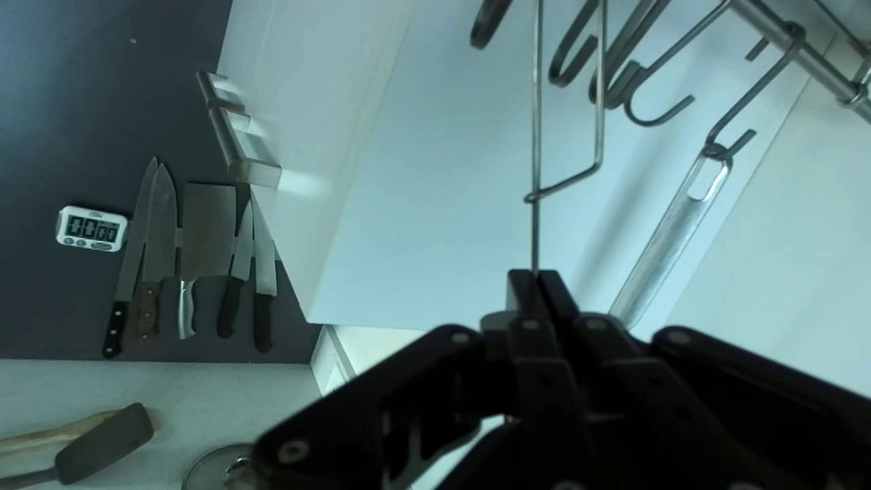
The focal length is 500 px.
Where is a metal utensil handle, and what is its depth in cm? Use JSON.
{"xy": [688, 208], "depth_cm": 27.7}
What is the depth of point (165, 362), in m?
0.904
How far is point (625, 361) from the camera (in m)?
0.104
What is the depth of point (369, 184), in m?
0.254
